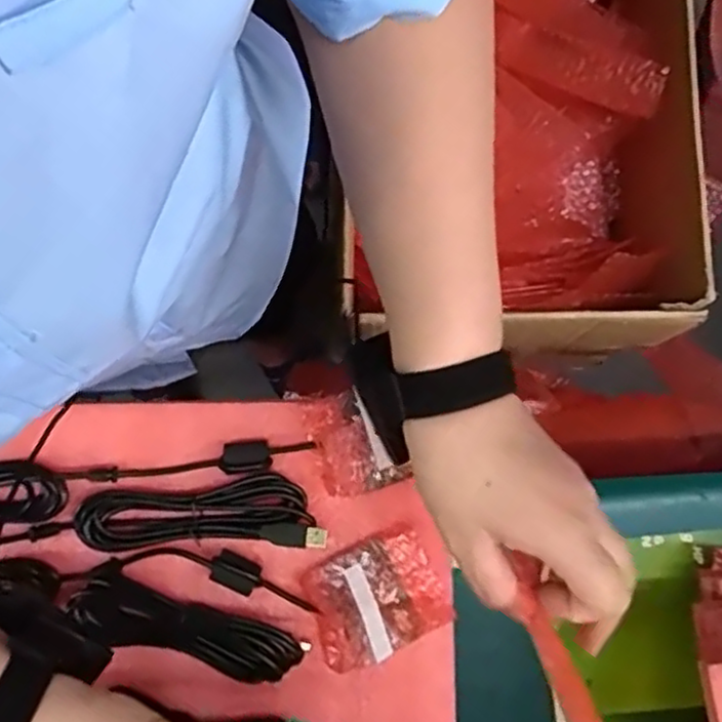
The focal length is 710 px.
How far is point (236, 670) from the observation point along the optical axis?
0.454 metres

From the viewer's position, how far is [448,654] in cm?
47.9

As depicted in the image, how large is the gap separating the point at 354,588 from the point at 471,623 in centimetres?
13.2

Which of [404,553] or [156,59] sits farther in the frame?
[404,553]

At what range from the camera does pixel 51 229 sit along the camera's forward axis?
0.202 meters

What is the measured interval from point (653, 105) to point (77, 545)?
59.0 cm

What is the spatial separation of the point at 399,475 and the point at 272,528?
93 millimetres

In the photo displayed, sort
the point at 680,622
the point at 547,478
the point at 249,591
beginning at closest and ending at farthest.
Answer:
the point at 547,478 → the point at 249,591 → the point at 680,622

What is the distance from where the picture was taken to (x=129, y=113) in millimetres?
193

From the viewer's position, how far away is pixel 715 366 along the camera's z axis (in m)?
0.908

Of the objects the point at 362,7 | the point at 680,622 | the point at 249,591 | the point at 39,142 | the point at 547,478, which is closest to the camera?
the point at 39,142

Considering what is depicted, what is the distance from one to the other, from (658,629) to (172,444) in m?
0.406

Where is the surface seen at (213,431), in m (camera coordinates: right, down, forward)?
(-0.102, 0.049, 0.494)

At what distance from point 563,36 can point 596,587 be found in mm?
544

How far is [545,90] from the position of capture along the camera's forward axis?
0.690 metres

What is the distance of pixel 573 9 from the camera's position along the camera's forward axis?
656 millimetres

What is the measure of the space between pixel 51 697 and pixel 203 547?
5.22 inches

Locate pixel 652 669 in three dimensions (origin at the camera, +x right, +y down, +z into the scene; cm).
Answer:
(23.1, 24.4, 56.2)

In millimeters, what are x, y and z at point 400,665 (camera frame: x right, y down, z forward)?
(27, 205, 479)

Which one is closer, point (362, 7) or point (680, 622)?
point (362, 7)

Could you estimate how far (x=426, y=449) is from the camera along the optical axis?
33.8 cm

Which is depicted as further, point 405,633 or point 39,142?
point 405,633

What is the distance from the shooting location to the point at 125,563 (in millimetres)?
470
